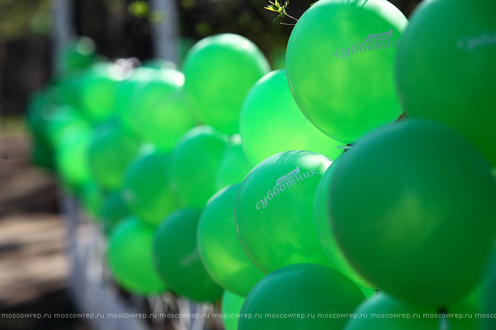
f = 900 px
Operator: Taking depth into account, what's the distance between the green balloon @ x=327, y=229 and point x=299, y=31? Tell me briefly.
Robot: Approximately 0.39m.
Operator: Taking depth into account, what's the distance between point x=261, y=239 and point x=308, y=19? Tell me briefly.
Robot: Approximately 0.43m.
Operator: which is nearer, point x=369, y=192 or the green balloon @ x=327, y=229
Tell me briefly.
Robot: It looks like point x=369, y=192 is nearer.
Operator: What's the depth of point x=308, y=19 in this frame? Tell me briefly.
Robot: The camera is 1.69m from point x=308, y=19.
Operator: What's the depth to point x=261, y=239? Tell me briefly.
Robot: Its depth is about 1.75m.
Operator: Let me know the depth of point x=299, y=31. Tell me briefly.
Robot: Maybe 1.72m.
